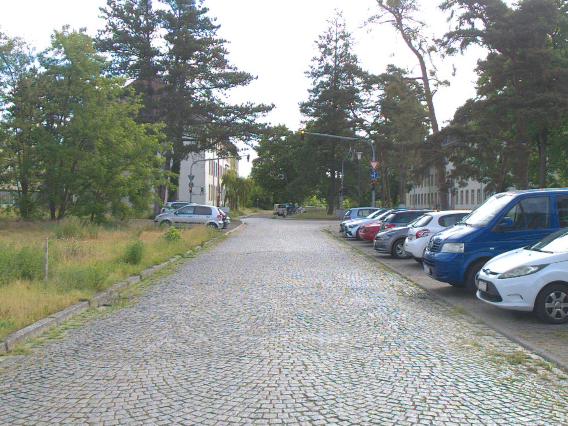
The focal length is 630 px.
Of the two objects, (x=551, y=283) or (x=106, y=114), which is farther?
(x=106, y=114)

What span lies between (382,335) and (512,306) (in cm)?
255

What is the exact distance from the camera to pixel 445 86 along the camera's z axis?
2005 inches

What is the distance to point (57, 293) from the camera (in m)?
10.2

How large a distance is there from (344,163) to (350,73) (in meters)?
10.2

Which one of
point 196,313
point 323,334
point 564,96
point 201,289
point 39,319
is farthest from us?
point 564,96

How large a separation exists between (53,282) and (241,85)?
47.7 m

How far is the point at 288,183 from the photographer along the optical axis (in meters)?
76.5

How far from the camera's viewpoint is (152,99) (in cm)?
4929

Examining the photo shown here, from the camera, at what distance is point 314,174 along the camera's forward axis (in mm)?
75936

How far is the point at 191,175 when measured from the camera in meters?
74.2

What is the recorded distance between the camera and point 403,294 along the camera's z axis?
11781 mm

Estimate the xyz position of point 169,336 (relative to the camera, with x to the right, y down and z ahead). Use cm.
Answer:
(-138, 142, 764)

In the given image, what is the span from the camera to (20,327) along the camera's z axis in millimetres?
7858

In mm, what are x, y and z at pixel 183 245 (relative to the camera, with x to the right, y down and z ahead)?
(-3346, 1039, 21132)

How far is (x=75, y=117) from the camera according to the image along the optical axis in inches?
1280

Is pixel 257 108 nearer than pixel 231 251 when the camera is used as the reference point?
No

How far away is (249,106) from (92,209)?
25.0m

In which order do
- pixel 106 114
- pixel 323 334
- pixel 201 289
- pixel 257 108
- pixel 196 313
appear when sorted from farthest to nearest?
pixel 257 108 → pixel 106 114 → pixel 201 289 → pixel 196 313 → pixel 323 334

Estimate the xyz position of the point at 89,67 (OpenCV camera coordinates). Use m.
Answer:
(-9.85, -7.03, 32.05)

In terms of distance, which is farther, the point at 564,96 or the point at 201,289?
the point at 564,96

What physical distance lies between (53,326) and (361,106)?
6811 cm

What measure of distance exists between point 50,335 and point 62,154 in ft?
79.1
